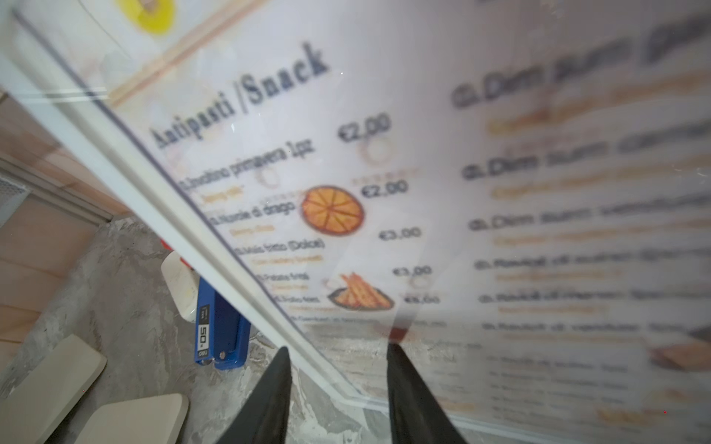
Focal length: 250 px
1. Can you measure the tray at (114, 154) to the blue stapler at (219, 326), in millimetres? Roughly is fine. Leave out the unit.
196
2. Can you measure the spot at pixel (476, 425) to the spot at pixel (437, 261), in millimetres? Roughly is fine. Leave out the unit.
124
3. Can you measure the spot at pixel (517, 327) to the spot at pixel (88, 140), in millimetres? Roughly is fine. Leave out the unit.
121
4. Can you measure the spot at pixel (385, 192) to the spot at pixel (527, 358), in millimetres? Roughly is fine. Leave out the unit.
71
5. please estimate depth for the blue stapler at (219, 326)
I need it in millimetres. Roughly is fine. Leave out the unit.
222
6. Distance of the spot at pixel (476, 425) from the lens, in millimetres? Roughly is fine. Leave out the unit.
129
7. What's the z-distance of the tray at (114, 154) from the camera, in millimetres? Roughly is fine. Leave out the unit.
64
